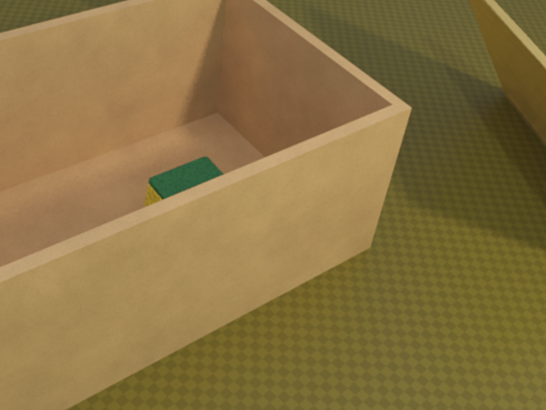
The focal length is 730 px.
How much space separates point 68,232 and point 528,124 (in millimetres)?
555

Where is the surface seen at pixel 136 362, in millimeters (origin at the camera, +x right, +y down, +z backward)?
(-109, 125, -578)

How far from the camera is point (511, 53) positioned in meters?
0.761

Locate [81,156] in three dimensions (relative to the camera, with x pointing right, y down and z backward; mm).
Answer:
(-200, -50, -747)

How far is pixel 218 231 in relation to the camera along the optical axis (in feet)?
1.754

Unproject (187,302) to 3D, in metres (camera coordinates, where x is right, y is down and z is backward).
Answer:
(-0.067, 0.076, -0.570)

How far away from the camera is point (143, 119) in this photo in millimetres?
770

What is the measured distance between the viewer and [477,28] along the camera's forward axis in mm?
1050

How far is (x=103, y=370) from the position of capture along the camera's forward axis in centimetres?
55.5

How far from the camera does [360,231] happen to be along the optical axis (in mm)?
681

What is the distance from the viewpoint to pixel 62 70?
0.664 m

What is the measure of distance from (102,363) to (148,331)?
1.63 inches

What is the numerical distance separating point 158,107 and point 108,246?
13.12 inches

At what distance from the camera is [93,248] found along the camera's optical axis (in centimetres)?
45.9

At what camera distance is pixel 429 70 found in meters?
0.956
